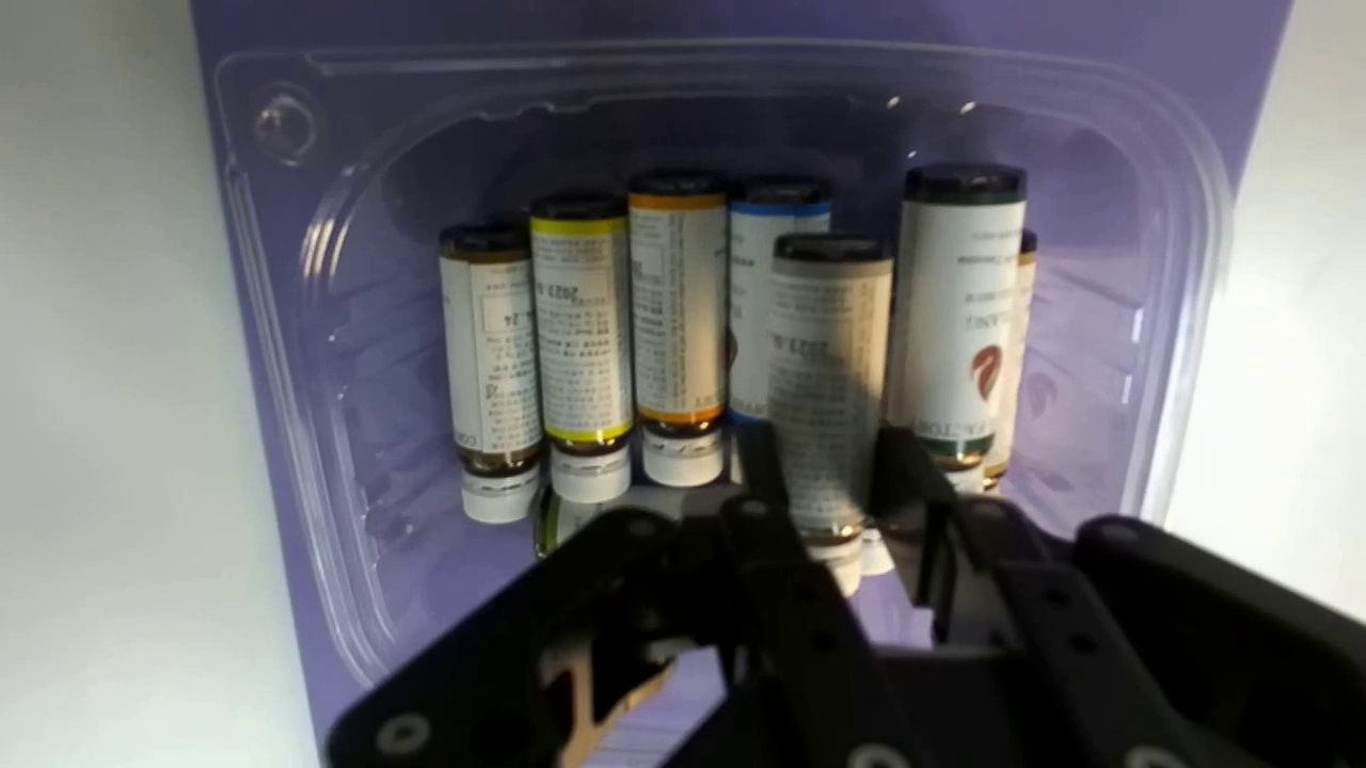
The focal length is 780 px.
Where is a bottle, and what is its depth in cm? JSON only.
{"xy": [486, 259], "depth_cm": 18.7}
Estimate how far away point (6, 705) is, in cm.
28.1
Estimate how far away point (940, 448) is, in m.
0.17
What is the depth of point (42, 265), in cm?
22.3
